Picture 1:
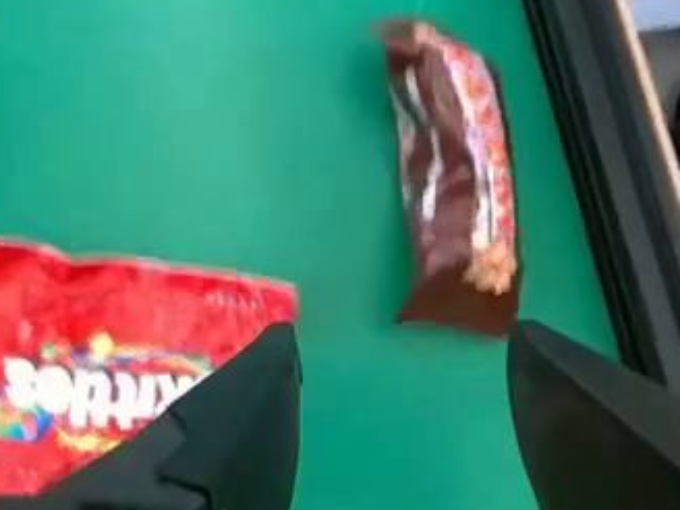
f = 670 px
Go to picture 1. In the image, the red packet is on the left.
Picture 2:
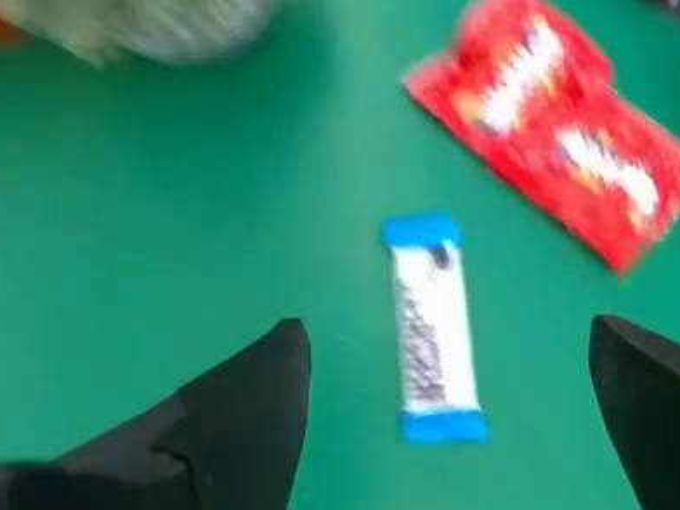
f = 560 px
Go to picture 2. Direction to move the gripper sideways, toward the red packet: right.
